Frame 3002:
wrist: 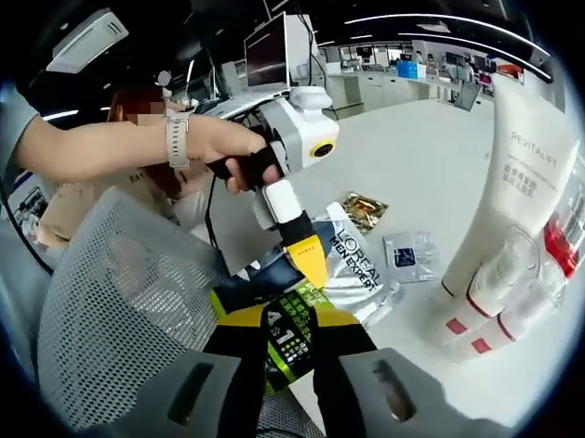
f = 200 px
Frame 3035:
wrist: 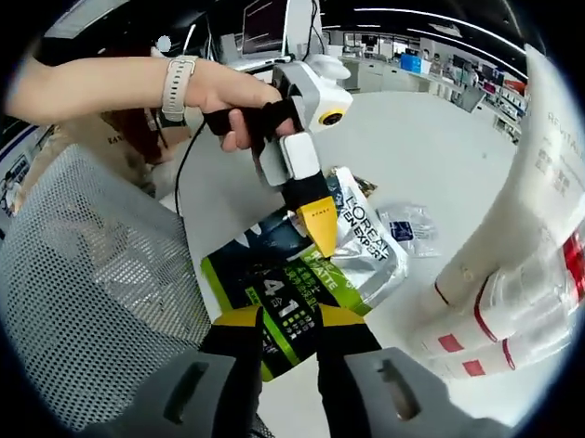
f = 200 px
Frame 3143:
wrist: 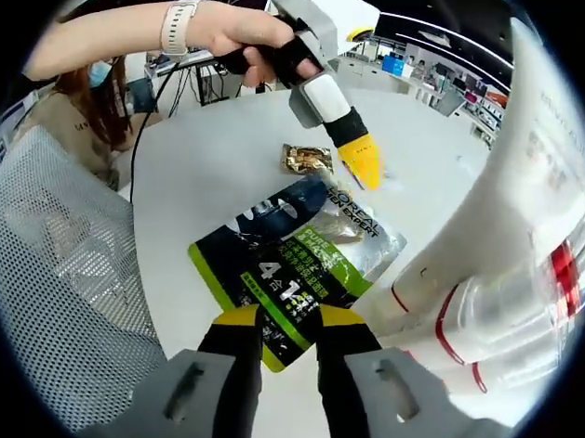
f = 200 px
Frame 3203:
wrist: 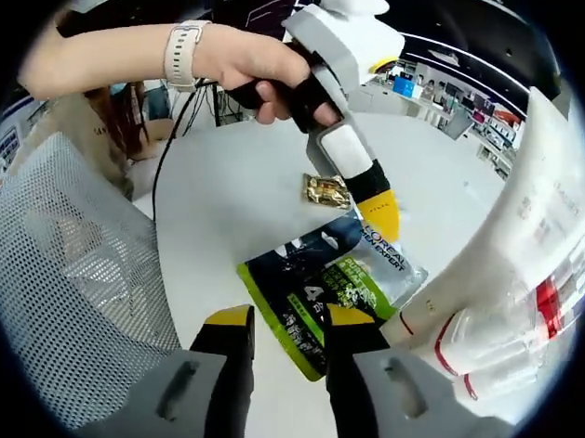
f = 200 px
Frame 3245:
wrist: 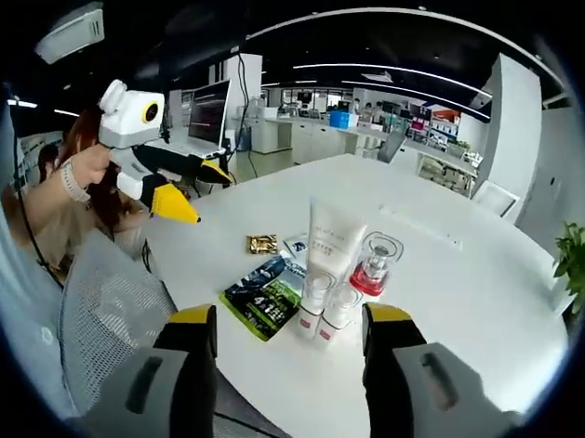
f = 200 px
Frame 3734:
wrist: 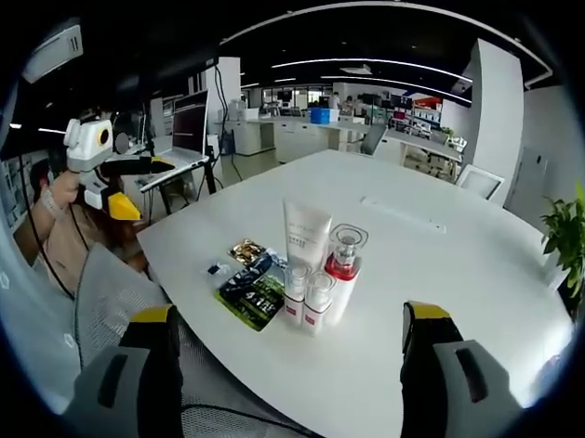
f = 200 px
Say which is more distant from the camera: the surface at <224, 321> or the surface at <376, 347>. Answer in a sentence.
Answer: Of the surface at <224, 321> and the surface at <376, 347>, the more remote from the camera is the surface at <224, 321>.
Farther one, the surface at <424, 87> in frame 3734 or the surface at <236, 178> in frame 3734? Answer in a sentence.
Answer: Measured from the camera, the farther of the surface at <424, 87> in frame 3734 and the surface at <236, 178> in frame 3734 is the surface at <424, 87> in frame 3734.
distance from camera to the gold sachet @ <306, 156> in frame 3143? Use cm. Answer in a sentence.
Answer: Looking through the camera, the gold sachet @ <306, 156> in frame 3143 is about 23.4 cm away.
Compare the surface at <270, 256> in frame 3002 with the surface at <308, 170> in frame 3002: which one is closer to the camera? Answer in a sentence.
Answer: Of the two, the surface at <270, 256> in frame 3002 and the surface at <308, 170> in frame 3002, the one nearest the camera is the surface at <270, 256> in frame 3002.
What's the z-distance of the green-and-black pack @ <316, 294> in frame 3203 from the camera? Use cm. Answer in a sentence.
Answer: Looking through the camera, the green-and-black pack @ <316, 294> in frame 3203 is about 15.1 cm away.
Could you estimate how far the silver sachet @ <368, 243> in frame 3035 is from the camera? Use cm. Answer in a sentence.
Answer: The silver sachet @ <368, 243> in frame 3035 appears at a camera distance of 15.5 cm.
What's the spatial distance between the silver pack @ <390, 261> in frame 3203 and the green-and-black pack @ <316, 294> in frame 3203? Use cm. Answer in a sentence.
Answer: From the silver pack @ <390, 261> in frame 3203 to the green-and-black pack @ <316, 294> in frame 3203 it is 8.5 cm.
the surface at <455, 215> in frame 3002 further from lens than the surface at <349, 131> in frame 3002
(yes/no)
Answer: no
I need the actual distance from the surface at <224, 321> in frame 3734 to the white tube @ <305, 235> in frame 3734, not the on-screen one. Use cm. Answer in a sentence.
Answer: A straight line from the surface at <224, 321> in frame 3734 to the white tube @ <305, 235> in frame 3734 would be 19.9 cm long.
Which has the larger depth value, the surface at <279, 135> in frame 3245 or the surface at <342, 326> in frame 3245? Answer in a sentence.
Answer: Given the surface at <279, 135> in frame 3245 and the surface at <342, 326> in frame 3245, the farther one from the lens is the surface at <279, 135> in frame 3245.
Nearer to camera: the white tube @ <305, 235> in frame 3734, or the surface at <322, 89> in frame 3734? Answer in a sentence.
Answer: Of the white tube @ <305, 235> in frame 3734 and the surface at <322, 89> in frame 3734, the shallower in depth is the white tube @ <305, 235> in frame 3734.
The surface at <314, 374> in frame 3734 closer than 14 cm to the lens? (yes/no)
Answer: no
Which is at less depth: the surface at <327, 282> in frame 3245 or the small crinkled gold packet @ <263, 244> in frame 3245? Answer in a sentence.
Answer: Of the surface at <327, 282> in frame 3245 and the small crinkled gold packet @ <263, 244> in frame 3245, the camera is closer to the surface at <327, 282> in frame 3245.
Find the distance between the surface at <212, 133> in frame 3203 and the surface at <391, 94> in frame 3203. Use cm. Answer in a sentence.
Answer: The surface at <212, 133> in frame 3203 and the surface at <391, 94> in frame 3203 sit about 253.5 cm from each other.
